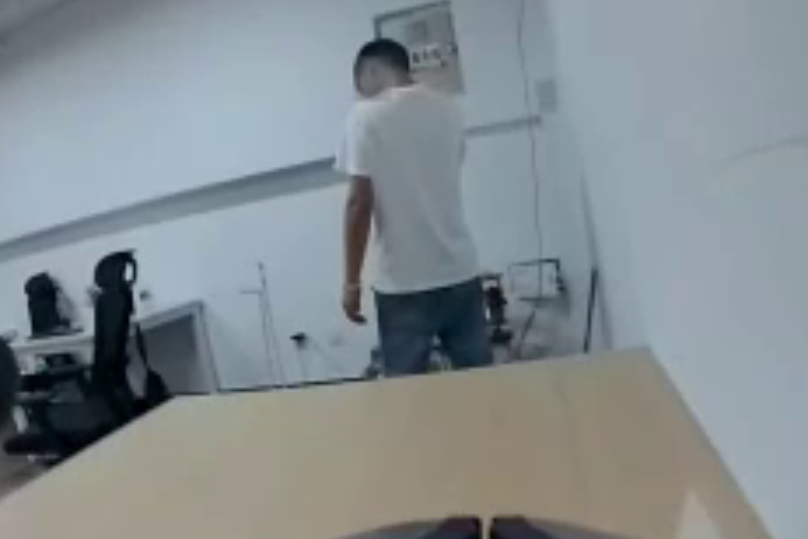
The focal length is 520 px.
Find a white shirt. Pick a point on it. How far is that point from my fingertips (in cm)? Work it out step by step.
Where the fingertips would meet: pixel (445, 512), depth ≈ 10.7 cm
White shirt: pixel (404, 141), depth ≈ 178.4 cm
Ahead = object depth - fingertip depth = 178.4 - 10.7 = 167.7 cm
Right of the fingertips ≈ -24.8 cm
Down from the fingertips ≈ -48.2 cm
Distance = √(ahead² + right² + down²) = √(167.7² + (-24.8)² + (-48.2)²) = 176.2 cm
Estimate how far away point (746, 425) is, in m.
0.436
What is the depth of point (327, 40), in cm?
288.8
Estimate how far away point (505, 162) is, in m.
2.940
